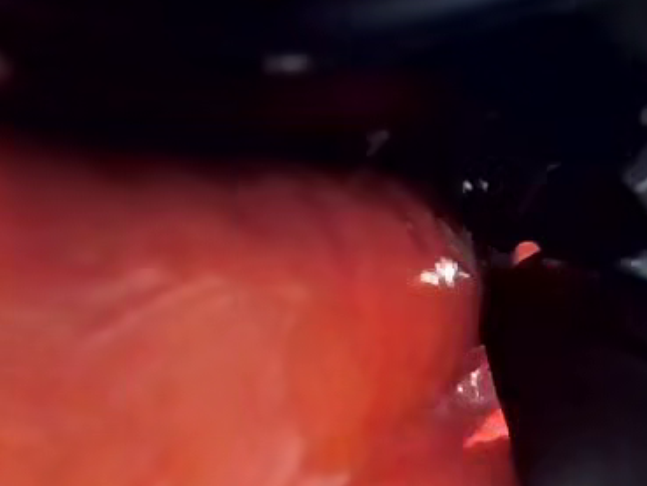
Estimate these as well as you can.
Camera-to-carrot at <81, 402> range? Answer: 4.5 cm
Camera-to-point <623, 58> range? Answer: 5.3 cm
Camera-to-point <614, 465> range? Answer: 6.2 cm
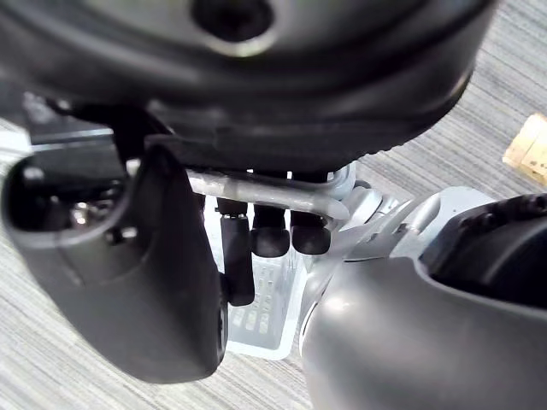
Camera-to-point <510, 125> range? Answer: 58.2 cm
Camera-to-point <426, 171> range? Answer: 61.5 cm
Camera-to-point <529, 131> range? Answer: 56.0 cm
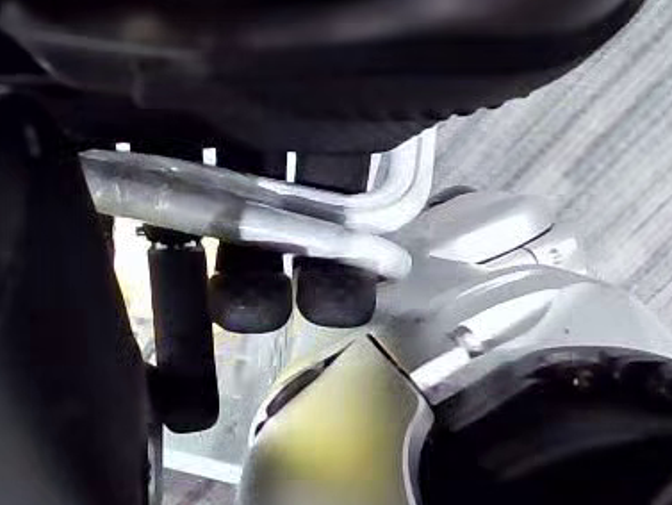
Camera-to-point <605, 357> range? Answer: 13.1 cm
Camera-to-basket handle at <259, 207> range? Answer: 9.8 cm
Camera-to-point <344, 131> range? Answer: 7.4 cm
